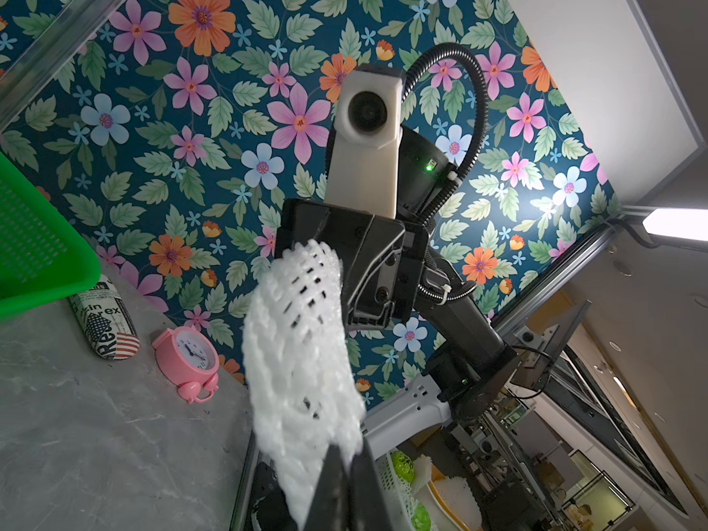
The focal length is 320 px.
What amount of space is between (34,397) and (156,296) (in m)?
0.360

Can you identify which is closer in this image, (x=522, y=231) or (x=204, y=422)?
(x=204, y=422)

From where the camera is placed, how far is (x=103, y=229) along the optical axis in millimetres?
670

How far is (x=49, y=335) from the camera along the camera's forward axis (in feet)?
1.441

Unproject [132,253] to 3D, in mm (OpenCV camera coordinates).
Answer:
(-470, -24, 688)

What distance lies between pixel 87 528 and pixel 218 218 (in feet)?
1.655

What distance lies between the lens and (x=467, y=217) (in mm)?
765

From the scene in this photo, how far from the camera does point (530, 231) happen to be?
794 mm

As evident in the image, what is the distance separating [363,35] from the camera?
0.648 meters

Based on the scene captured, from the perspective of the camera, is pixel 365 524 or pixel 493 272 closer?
pixel 365 524

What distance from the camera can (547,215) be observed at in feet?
2.591

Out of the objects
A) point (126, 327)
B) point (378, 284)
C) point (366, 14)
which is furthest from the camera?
point (366, 14)

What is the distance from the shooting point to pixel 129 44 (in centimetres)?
60.2

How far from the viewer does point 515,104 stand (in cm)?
71.8

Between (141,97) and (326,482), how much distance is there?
76.3 centimetres

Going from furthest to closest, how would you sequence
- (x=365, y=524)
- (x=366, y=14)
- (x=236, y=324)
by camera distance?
1. (x=236, y=324)
2. (x=366, y=14)
3. (x=365, y=524)

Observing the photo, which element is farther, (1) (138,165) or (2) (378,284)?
(1) (138,165)

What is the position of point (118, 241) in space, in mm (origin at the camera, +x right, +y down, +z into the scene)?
(-491, -47, 679)

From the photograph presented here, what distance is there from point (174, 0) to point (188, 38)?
2.33 inches

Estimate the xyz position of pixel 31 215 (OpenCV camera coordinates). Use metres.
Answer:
(-0.432, -0.063, 0.435)

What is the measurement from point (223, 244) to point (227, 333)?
198 millimetres

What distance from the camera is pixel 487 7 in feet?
2.187

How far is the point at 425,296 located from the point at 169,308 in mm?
631
